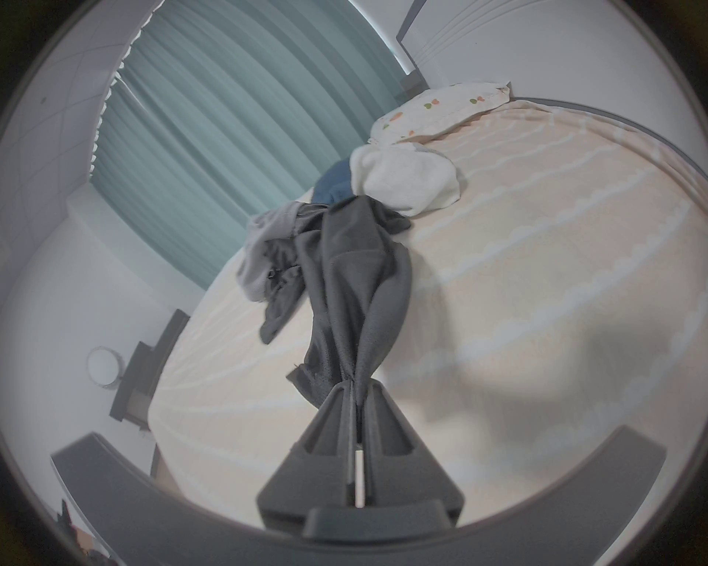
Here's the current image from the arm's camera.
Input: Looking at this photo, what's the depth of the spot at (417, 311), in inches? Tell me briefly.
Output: Looking through the camera, the spot at (417, 311) is about 6.5 in away.
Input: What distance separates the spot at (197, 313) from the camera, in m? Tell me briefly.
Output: The spot at (197, 313) appears at a camera distance of 1.023 m.
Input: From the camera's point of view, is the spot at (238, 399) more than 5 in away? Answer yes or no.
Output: yes
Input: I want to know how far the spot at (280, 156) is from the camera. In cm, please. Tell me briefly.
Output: From where the picture was taken, the spot at (280, 156) is about 122.7 cm away.
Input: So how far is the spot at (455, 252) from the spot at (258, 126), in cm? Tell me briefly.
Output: The spot at (258, 126) lies at a distance from the spot at (455, 252) of about 161.9 cm.
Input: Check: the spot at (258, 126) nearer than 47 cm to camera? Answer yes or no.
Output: no
